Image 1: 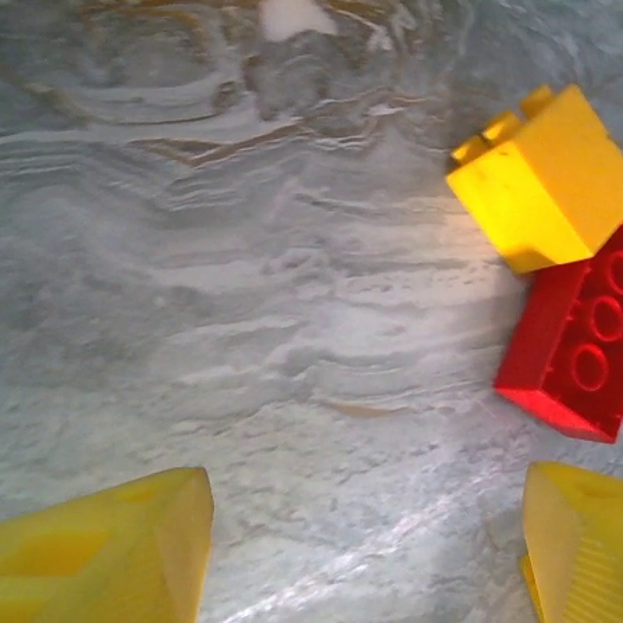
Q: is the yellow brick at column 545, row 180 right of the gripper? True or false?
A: True.
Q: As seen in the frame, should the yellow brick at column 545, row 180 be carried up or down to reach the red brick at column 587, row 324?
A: down
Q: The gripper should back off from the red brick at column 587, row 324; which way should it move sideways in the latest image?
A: left
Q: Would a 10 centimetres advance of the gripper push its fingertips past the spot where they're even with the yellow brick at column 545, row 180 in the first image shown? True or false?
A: True.
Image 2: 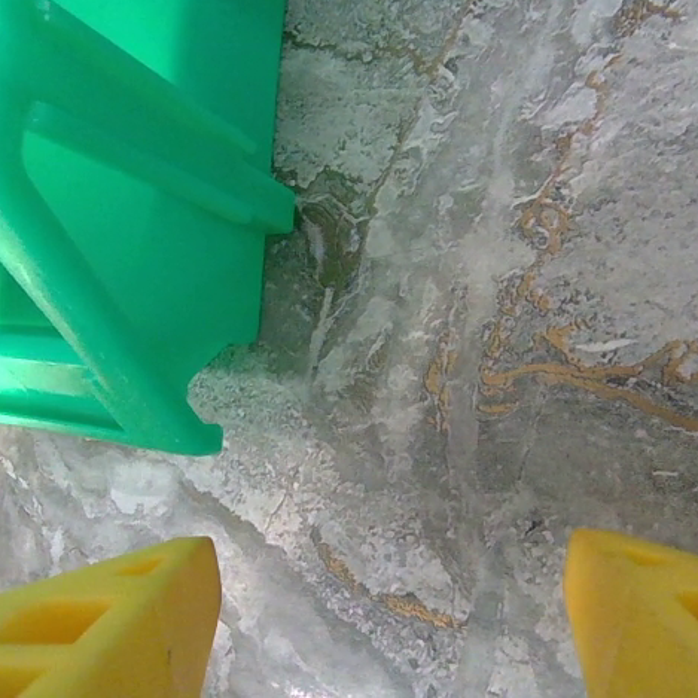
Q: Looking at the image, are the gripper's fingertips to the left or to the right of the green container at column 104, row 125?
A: right
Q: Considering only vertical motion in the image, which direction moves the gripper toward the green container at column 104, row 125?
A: up
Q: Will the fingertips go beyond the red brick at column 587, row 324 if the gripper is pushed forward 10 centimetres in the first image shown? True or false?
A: True.
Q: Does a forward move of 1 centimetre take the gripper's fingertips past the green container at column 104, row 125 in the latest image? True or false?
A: False.
